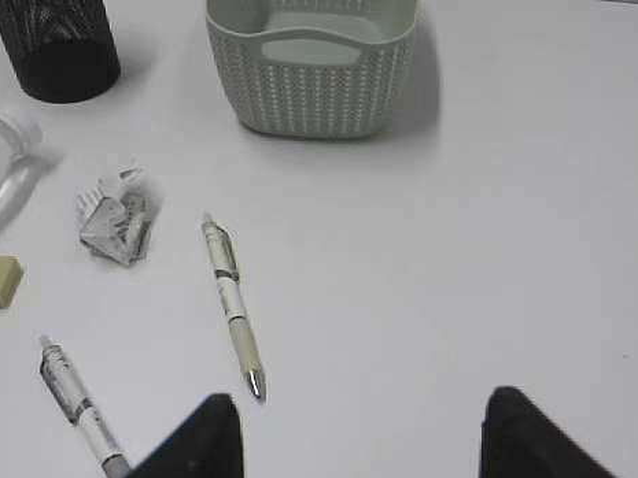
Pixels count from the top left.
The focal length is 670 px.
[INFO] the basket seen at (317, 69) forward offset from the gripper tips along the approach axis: 15 in
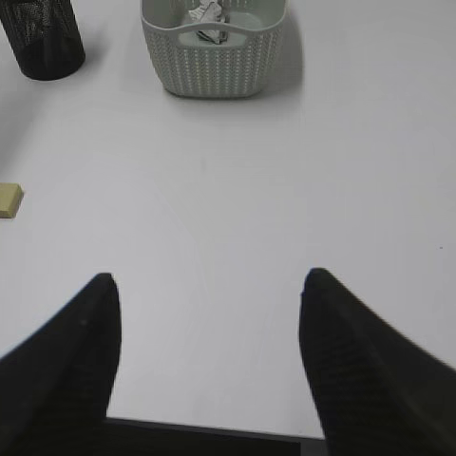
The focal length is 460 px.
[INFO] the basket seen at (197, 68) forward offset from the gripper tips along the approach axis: 15 in
